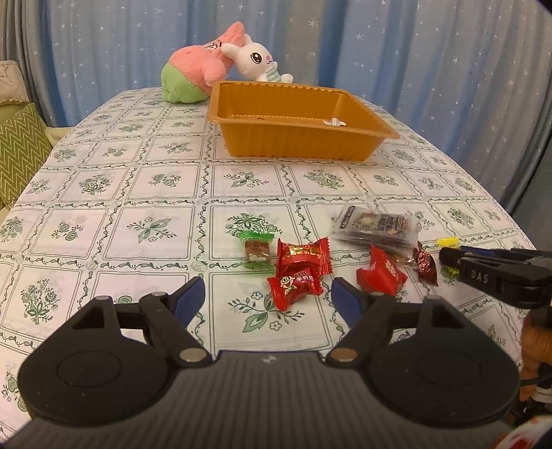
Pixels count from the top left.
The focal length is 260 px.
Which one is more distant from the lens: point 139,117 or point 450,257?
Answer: point 139,117
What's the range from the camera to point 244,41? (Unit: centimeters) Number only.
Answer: 52.1
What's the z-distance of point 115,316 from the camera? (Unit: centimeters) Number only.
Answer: 7.4
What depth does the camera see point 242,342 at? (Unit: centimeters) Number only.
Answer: 16.2
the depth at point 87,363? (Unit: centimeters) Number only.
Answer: 4.6
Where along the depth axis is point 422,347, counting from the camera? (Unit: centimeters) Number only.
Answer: 5.6
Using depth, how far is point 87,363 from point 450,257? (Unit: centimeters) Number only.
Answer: 27.8
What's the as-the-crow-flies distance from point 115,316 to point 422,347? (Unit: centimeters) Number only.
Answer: 9.8
